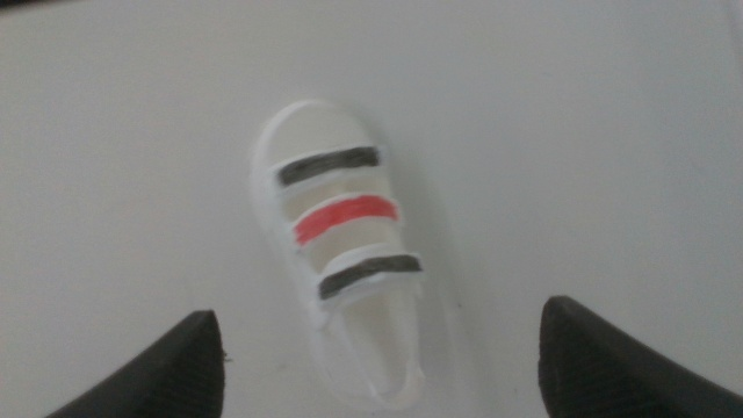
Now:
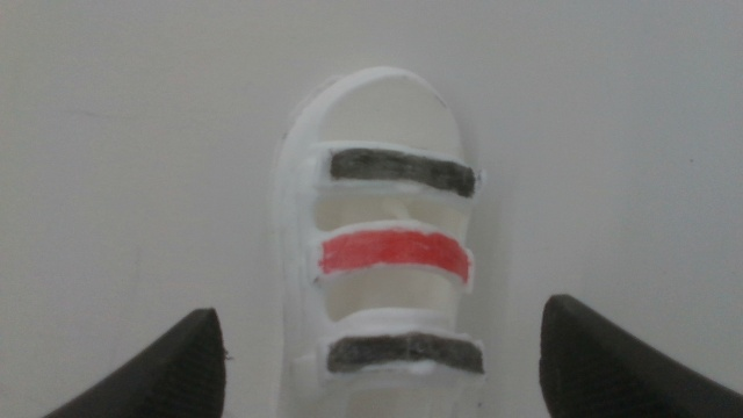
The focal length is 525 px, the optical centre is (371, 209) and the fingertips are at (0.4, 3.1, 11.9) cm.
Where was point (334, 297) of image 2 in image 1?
[314, 258]
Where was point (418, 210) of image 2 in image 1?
[353, 185]
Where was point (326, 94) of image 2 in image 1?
[264, 135]
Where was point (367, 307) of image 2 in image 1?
[335, 255]
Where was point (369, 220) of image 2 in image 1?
[318, 202]
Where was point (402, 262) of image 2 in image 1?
[345, 221]
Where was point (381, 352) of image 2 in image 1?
[349, 277]
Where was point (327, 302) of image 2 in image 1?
[311, 263]
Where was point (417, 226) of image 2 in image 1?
[348, 196]
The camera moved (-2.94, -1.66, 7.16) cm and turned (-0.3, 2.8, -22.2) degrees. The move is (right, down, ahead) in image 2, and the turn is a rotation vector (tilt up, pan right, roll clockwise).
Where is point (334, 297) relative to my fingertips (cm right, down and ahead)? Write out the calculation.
Match in image 1: (314, 258)
Lens distortion: small
Without the rotation = (314, 258) rotated by (0.3, -2.8, 22.2) degrees = (275, 225)
Disparity in y = 225 - 297 = -72 px
Pixels from centre = 225 - 209 = 16 px
Depth = (focal length * move down - pixels from centre * move ahead) / disparity = (525 * (-1.66) - 16 * 7.16) / (-72) = (-871.5 - 114.56) / (-72) = -986.06 / (-72) = 13.7 cm
Right of the camera = (x - centre x) * depth / focal length = (334 - 371) * 13.7 / 525 = -1.0 cm
Down from the camera = (y - centre y) * depth / focal length = (297 - 209) * 13.7 / 525 = 2.3 cm
From the fingertips = (right, down, depth) - fingertips = (-1.0, 2.3, 13.7) - (0.4, 3.1, 11.9) = (-1.4, -0.8, 1.8) cm
Between the fingers? no
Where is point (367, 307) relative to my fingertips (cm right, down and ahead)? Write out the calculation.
Match in image 1: (335, 255)
Lens distortion: small
Without the rotation = (335, 255) rotated by (0.3, -2.8, 22.2) degrees = (295, 231)
Disparity in y = 231 - 307 = -76 px
Pixels from centre = 231 - 209 = 22 px
Depth = (focal length * move down - pixels from centre * move ahead) / disparity = (525 * (-1.66) - 22 * 7.16) / (-76) = (-871.5 - 157.52) / (-76) = -1029.02 / (-76) = 13.5 cm
Right of the camera = (x - centre x) * depth / focal length = (367 - 371) * 13.5 / 525 = -0.1 cm
Down from the camera = (y - centre y) * depth / focal length = (307 - 209) * 13.5 / 525 = 2.5 cm
From the fingertips = (right, down, depth) - fingertips = (-0.1, 2.5, 13.5) - (0.4, 3.1, 11.9) = (-0.5, -0.6, 1.6) cm
Between the fingers? no
